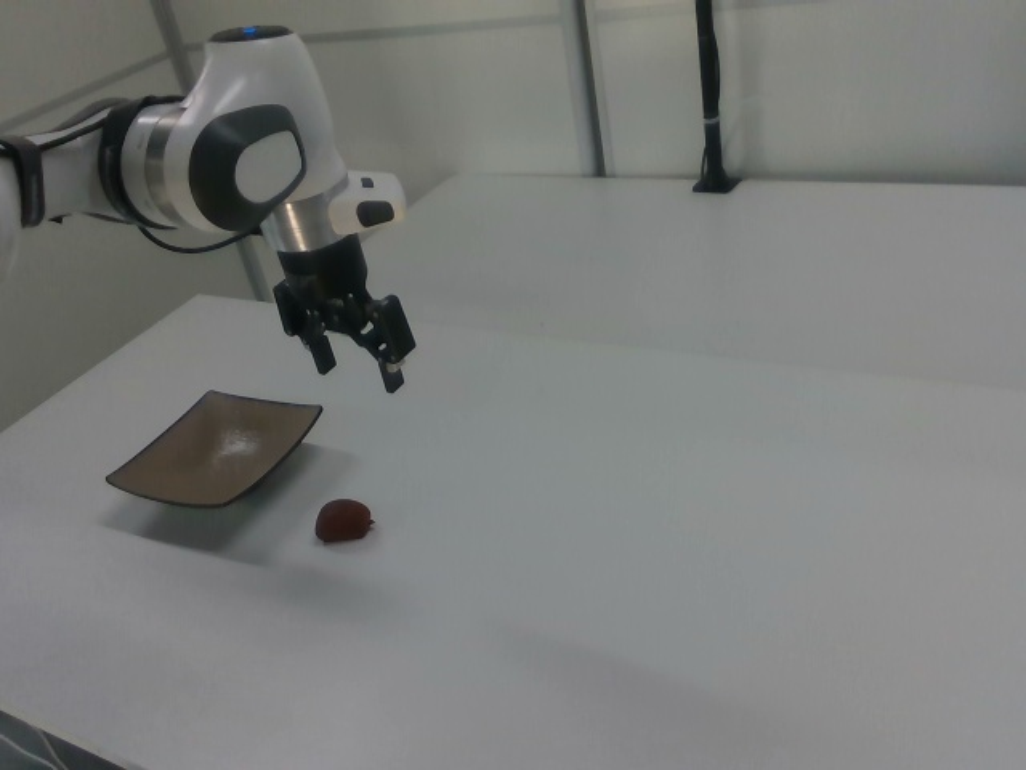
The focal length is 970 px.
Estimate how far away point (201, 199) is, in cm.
72.7
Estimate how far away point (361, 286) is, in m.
0.903
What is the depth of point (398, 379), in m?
0.947
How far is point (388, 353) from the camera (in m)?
0.915
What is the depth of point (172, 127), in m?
0.732
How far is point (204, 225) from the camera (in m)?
0.750
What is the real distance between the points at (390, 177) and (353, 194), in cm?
5.6
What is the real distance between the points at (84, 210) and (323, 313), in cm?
23.6
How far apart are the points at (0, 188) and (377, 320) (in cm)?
37.0
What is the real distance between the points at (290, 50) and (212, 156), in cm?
12.2
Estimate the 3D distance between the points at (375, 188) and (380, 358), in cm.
16.2
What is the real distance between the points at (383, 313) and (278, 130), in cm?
20.0
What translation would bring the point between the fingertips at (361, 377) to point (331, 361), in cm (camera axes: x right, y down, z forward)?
-3.5, -1.7, 2.1
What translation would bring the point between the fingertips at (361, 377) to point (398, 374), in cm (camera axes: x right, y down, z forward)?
4.2, -0.3, -4.1
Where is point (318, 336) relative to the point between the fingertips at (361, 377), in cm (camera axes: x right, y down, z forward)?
-4.4, -4.2, -0.1
